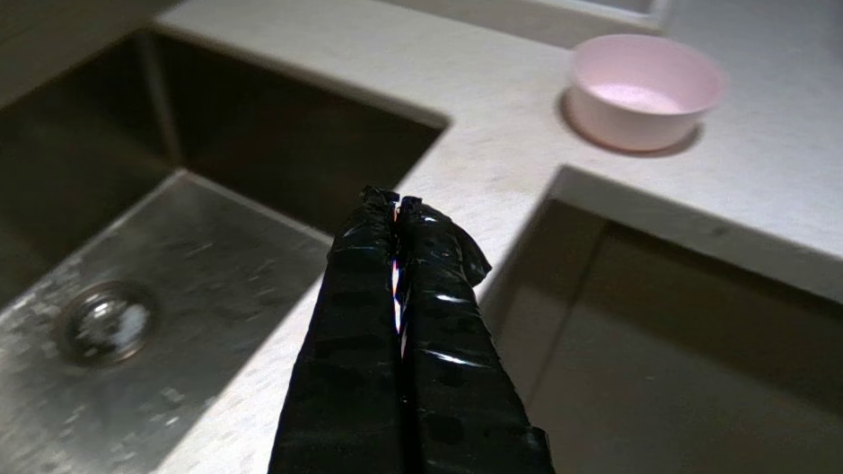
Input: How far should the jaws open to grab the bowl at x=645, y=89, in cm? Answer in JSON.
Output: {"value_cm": 11.6}
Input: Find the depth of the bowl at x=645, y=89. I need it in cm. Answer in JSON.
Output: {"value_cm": 53.6}
